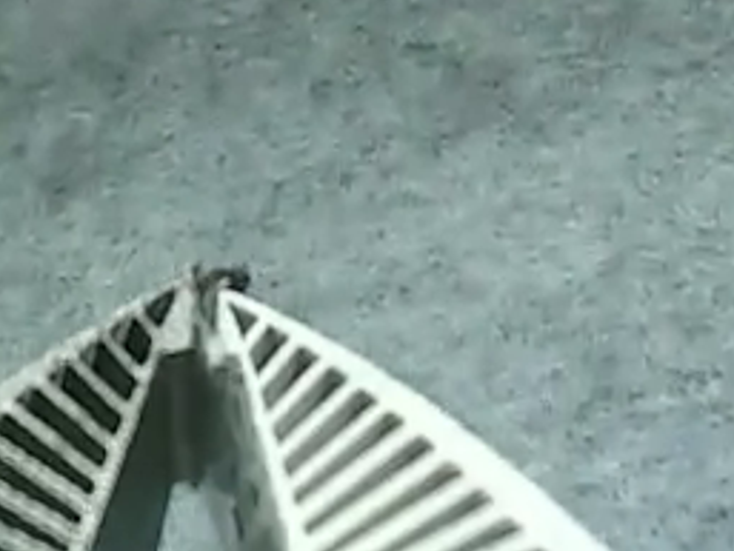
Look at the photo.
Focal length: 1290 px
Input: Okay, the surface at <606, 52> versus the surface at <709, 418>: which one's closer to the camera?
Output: the surface at <709, 418>
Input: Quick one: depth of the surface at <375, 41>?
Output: 29.6 cm
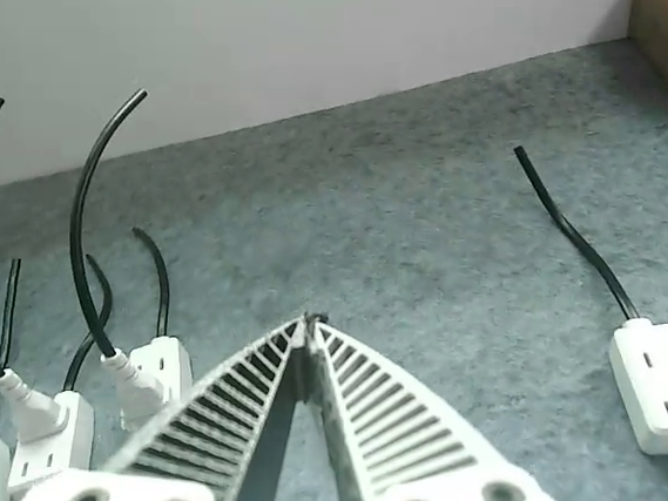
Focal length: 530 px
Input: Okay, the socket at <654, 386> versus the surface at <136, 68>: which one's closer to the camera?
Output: the socket at <654, 386>
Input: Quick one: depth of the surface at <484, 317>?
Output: 27.0 cm
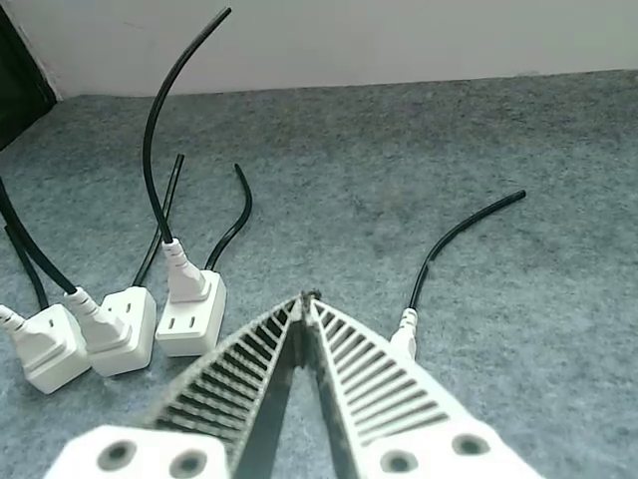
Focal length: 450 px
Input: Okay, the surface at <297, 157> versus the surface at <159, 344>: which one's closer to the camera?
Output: the surface at <159, 344>
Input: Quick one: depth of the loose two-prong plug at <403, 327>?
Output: 23.0 cm
